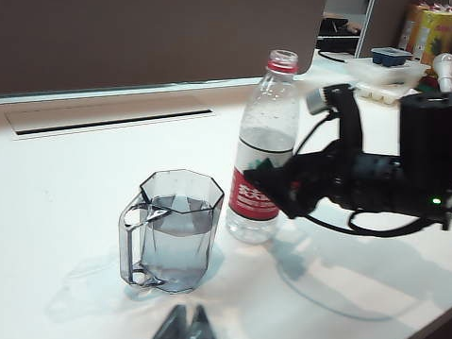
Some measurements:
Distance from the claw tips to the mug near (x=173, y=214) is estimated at 29.6 centimeters.
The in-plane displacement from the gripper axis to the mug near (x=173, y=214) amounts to 4.5 centimeters left and 16.0 centimeters down.
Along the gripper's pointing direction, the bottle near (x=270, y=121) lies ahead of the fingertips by 35.1 centimeters.
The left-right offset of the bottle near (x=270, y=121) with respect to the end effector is 4.8 centimeters right.
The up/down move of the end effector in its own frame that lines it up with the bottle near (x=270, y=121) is 11.5 centimeters down.
